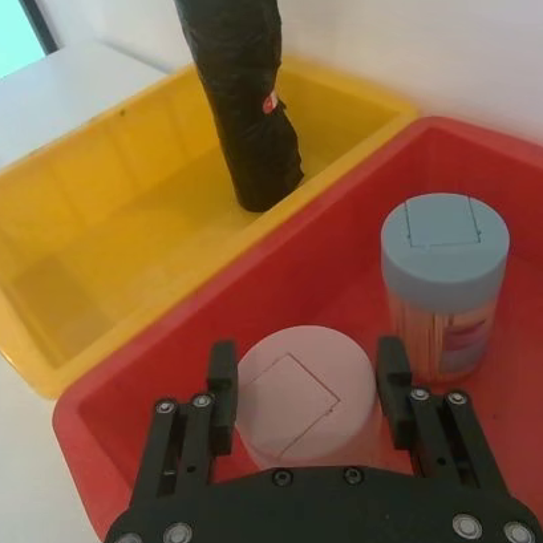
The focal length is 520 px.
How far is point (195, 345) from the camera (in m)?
0.225
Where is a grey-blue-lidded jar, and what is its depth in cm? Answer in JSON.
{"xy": [444, 240], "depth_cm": 20.3}
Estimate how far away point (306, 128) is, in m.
0.366
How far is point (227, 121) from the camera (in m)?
0.305
